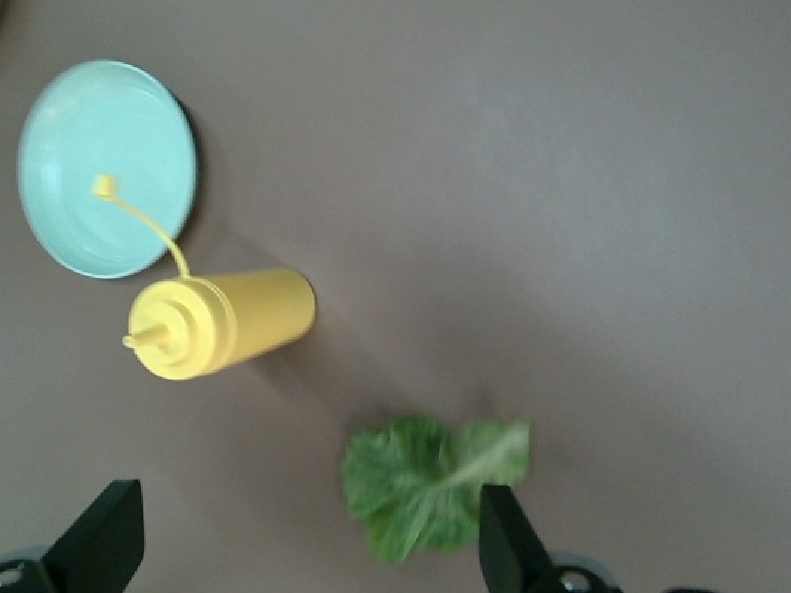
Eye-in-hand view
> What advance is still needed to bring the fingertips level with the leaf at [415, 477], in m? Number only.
0.279
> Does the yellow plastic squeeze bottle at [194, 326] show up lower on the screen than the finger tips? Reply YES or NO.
NO
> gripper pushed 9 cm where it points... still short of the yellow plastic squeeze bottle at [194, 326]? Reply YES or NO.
YES
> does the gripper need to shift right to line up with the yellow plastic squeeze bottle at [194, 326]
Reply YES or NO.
NO
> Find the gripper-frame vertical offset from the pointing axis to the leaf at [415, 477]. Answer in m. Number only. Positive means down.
0.124
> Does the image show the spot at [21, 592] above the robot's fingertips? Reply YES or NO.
NO
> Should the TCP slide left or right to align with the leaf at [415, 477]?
right
